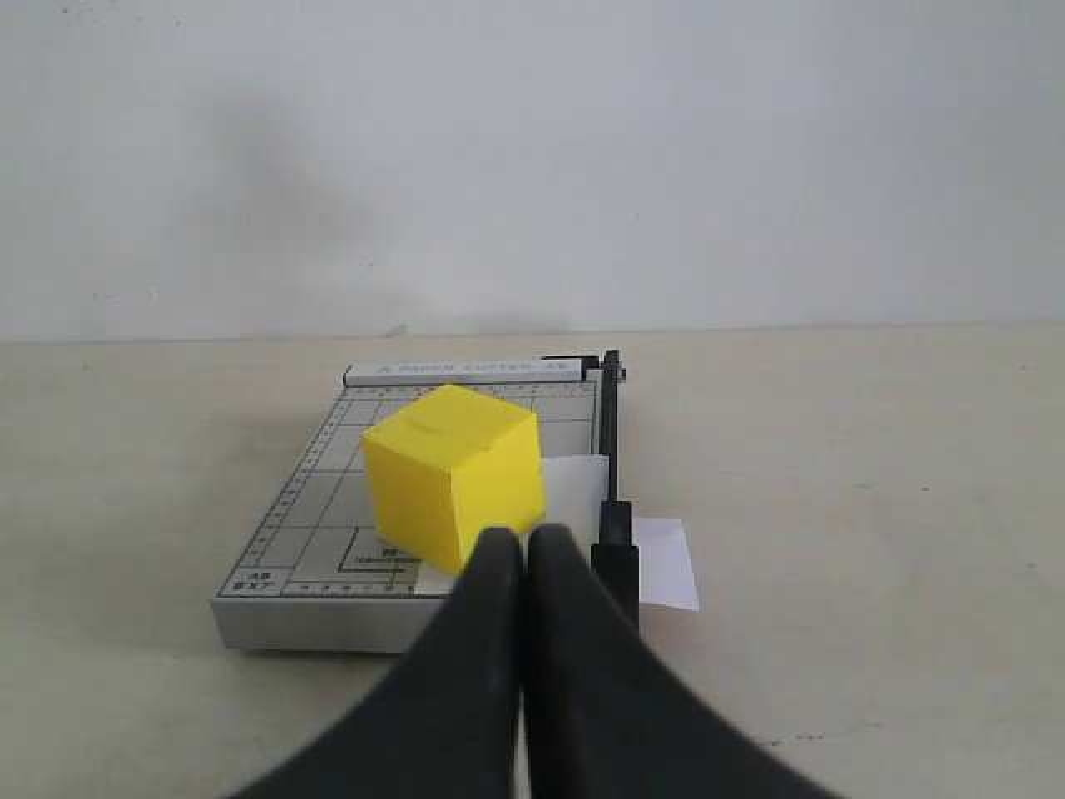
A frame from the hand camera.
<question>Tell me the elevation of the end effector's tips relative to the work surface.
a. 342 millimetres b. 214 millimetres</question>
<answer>b</answer>
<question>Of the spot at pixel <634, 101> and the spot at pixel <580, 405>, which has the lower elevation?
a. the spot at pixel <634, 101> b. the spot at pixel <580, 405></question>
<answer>b</answer>
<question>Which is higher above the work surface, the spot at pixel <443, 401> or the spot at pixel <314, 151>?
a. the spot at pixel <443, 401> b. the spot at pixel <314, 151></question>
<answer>b</answer>
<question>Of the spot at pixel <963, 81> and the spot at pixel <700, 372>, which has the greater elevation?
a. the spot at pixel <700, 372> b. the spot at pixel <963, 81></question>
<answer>b</answer>
